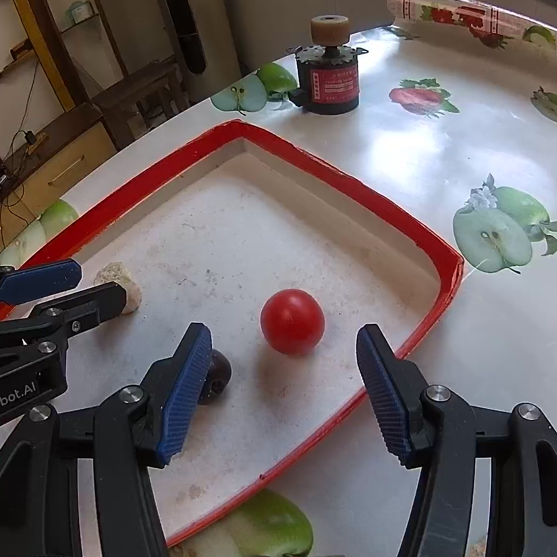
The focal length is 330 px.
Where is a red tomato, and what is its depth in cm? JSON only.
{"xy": [292, 317], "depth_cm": 14.0}
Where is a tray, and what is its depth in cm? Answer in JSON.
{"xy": [239, 216], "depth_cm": 22.1}
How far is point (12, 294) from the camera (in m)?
0.131
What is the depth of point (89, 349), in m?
0.174
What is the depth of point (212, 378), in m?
0.139
